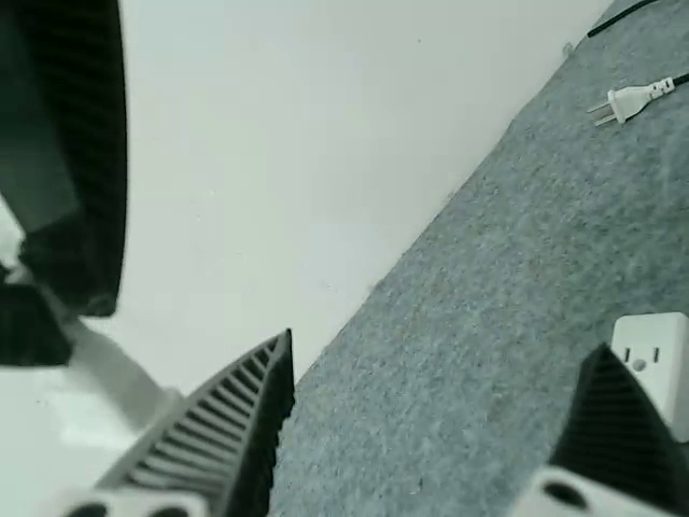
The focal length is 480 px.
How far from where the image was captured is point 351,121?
0.459 m

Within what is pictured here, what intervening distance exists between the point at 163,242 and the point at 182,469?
1.259 ft

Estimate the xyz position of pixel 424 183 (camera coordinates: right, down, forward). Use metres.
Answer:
(0.083, -0.076, 0.489)

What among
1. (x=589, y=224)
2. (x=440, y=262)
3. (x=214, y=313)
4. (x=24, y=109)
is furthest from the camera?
(x=214, y=313)

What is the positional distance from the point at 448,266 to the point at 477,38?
0.767 feet

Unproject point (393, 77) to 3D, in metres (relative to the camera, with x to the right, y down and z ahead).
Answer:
(0.049, -0.172, 0.460)

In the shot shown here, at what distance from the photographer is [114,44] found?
0.258 feet

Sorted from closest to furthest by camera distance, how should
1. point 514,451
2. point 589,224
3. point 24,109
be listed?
point 24,109
point 514,451
point 589,224

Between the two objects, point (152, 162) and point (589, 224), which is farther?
point (152, 162)

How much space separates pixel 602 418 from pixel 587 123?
0.362 metres

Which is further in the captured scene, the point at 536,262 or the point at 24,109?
the point at 536,262

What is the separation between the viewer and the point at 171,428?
0.290ft

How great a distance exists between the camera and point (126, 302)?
43.8 centimetres

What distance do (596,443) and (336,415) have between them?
327 mm

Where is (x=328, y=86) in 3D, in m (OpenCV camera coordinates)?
(-0.012, -0.158, 0.447)

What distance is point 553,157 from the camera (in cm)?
39.6

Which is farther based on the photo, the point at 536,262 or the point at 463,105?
the point at 463,105

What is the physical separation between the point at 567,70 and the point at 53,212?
51.2cm

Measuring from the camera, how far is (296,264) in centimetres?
47.1

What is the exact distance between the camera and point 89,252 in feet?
0.275

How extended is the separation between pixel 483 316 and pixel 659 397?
15.1 cm

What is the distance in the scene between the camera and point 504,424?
0.857ft

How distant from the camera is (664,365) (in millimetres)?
192
